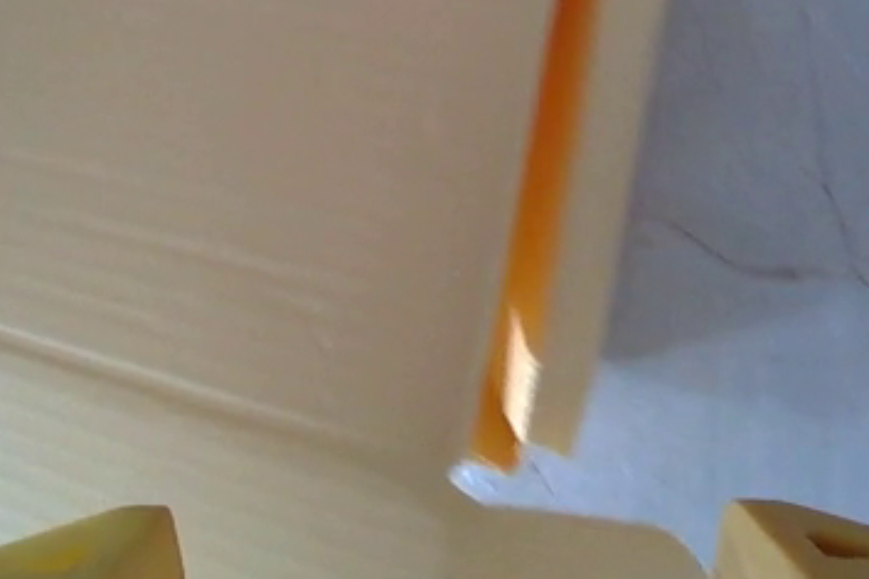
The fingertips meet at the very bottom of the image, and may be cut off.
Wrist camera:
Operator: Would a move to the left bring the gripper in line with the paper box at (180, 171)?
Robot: yes
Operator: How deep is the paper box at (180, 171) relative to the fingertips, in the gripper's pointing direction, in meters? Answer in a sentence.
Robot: Projected onto the approach axis, the distance from the fingertips to the paper box at (180, 171) comes to 0.051 m.
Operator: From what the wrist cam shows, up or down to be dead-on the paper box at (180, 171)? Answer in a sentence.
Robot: Seen from the hand camera, aiming at the paper box at (180, 171) calls for a shift up.
